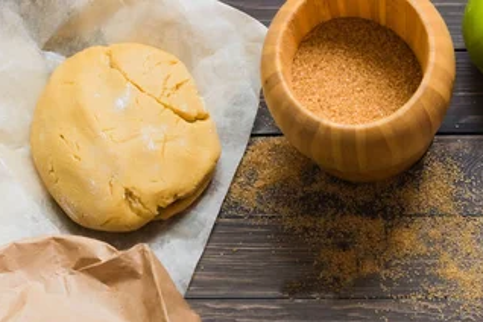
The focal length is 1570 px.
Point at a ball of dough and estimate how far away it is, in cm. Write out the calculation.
Location: (123, 137)
Endpoints: (81, 52), (163, 217)
Span in pixels = sqrt((163 - 81)^2 + (217 - 52)^2) = 184 px
Real span: about 11.6 cm
Depth = focal length * real span / span in pixels = 1570 * 11.6 / 184 = 99.0 cm
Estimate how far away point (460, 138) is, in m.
1.023
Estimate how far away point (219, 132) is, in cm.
102.1
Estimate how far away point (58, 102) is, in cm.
98.6
